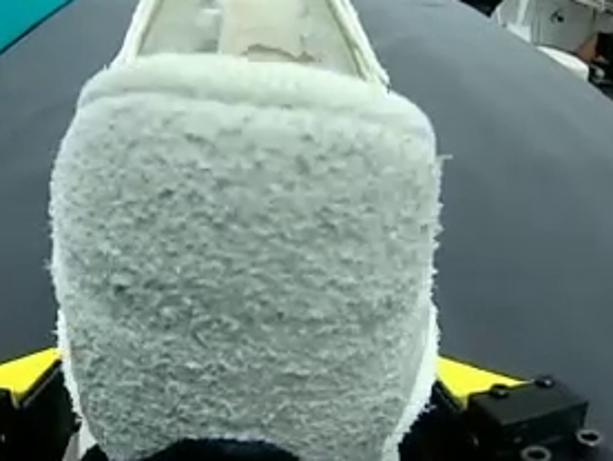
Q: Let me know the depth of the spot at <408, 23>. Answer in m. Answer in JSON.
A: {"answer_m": 0.552}
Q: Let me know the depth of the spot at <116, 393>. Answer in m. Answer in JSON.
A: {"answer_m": 0.054}
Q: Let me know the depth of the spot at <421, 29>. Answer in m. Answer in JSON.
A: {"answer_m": 0.535}
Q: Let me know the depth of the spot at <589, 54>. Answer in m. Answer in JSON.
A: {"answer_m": 2.883}
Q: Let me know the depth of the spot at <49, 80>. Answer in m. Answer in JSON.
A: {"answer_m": 0.298}
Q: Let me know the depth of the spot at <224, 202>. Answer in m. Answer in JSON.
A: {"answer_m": 0.048}
